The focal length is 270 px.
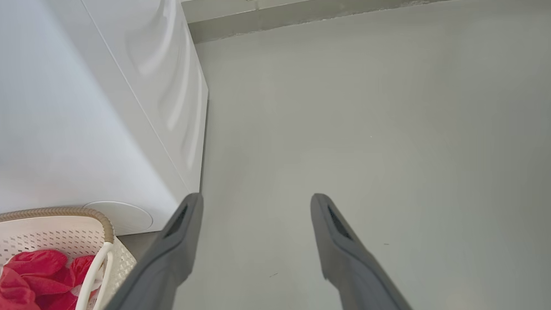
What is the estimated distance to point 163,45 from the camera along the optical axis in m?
0.458

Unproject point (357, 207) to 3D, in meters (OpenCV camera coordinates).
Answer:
(0.147, 0.096, 0.502)

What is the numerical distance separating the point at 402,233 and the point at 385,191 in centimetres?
8.7

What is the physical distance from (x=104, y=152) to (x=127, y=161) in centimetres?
2.8

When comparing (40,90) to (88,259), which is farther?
(88,259)

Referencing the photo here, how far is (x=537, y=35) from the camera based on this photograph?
83.2cm

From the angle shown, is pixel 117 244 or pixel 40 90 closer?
pixel 40 90

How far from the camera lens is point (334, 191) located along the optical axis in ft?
1.733

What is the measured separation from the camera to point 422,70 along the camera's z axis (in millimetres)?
764

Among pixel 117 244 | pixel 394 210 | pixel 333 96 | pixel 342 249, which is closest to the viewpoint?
pixel 342 249

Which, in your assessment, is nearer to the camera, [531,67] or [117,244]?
[117,244]

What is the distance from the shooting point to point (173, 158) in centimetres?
42.1

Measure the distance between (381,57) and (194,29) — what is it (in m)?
0.652

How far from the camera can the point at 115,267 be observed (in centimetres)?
32.5

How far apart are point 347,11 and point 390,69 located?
1.188 ft

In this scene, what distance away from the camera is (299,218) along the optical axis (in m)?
0.496

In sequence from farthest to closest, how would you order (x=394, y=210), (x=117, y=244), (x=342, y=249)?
(x=394, y=210), (x=117, y=244), (x=342, y=249)

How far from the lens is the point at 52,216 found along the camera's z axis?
1.211 feet

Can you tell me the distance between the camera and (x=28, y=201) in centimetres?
35.8

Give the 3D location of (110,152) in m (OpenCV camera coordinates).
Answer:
(-0.200, -0.003, 0.312)

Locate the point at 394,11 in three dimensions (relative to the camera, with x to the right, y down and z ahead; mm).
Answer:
(406, -489, 1014)

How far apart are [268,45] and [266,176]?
1.854 ft

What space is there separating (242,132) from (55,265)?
455 mm
